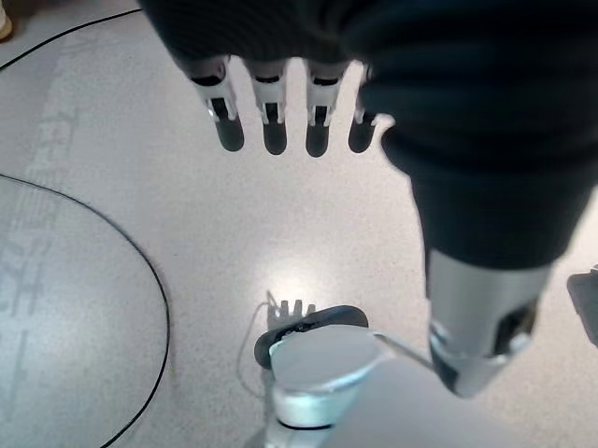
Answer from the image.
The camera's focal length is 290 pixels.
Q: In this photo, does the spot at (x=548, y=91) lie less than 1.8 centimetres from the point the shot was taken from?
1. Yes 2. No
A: 2
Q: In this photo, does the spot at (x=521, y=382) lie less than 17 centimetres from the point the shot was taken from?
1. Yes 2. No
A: 2
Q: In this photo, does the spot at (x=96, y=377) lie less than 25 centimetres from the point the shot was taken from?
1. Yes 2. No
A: 2
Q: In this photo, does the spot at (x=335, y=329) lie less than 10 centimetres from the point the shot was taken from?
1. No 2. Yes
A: 1
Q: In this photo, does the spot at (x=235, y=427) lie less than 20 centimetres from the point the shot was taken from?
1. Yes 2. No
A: 2
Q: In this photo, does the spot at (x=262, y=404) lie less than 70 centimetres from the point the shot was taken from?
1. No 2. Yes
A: 2
